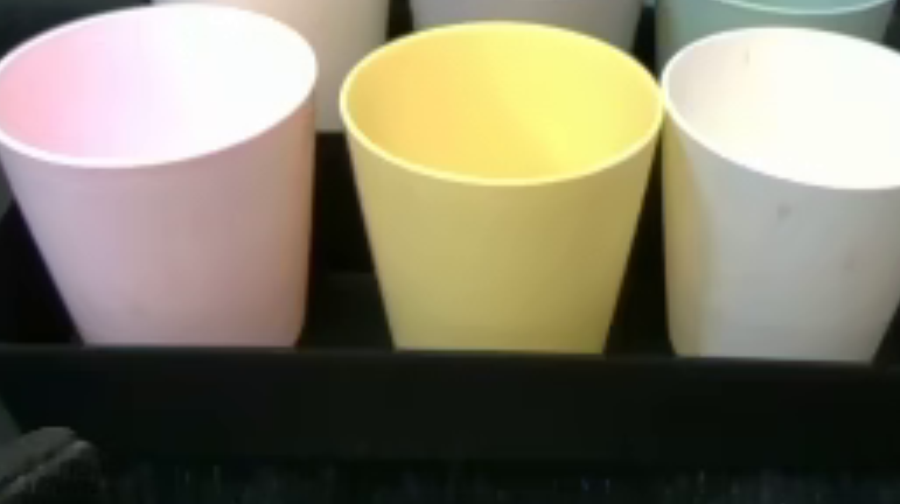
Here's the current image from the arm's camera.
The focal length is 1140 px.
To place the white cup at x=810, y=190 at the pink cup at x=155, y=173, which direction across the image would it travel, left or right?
left
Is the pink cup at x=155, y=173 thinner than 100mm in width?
yes
